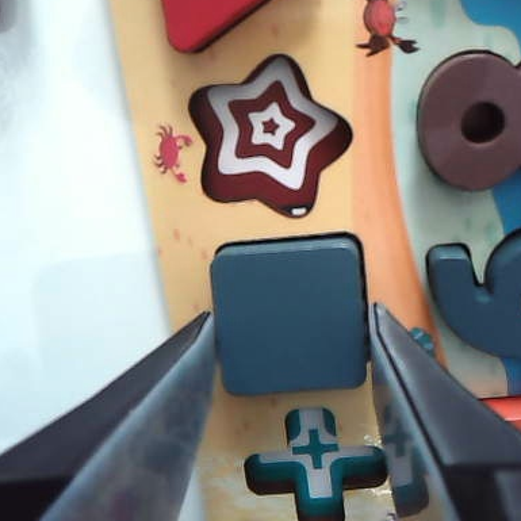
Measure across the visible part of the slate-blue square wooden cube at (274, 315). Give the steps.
True size ≈ 3.1 cm
Edge pixels: (214, 320), (365, 309)
Size in pixels = sqrt((365 - 214)^2 + (320 - 309)^2) = 151 px
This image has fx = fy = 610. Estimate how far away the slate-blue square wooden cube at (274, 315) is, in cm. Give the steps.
Distance = focal length * true size / size in pixels = 610 * 3.1 / 151 = 12.5 cm
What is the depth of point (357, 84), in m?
0.13
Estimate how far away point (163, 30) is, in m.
0.13
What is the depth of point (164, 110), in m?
0.13
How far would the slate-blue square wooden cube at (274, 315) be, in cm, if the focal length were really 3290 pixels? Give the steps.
Distance = focal length * true size / size in pixels = 3290 * 3.1 / 151 = 67.5 cm
